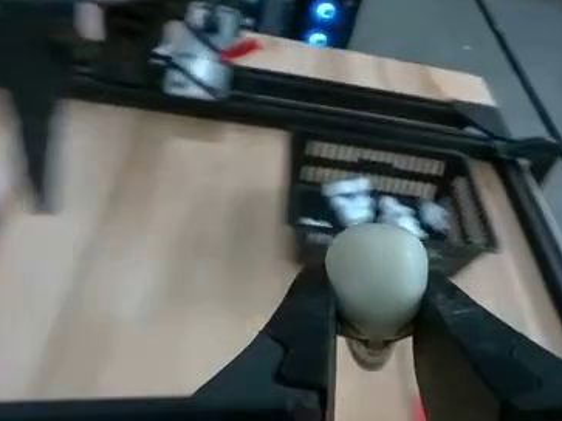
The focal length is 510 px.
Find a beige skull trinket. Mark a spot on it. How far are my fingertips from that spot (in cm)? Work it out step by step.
Where the fingertips would meet: at (392, 301), depth ~ 10.9 cm
Beige skull trinket: at (376, 274), depth ~ 9.6 cm
Forward = object depth - fingertip depth = 9.6 - 10.9 = -1.3 cm
Right of the fingertips ~ -0.4 cm
Down from the fingertips ~ -0.7 cm
Straight-line distance = sqrt(forward**2 + right**2 + down**2) = sqrt((-1.3)**2 + (-0.4)**2 + (-0.7)**2) = 1.5 cm
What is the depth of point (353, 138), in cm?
41.9
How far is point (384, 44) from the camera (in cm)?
252.7
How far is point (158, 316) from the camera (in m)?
0.321
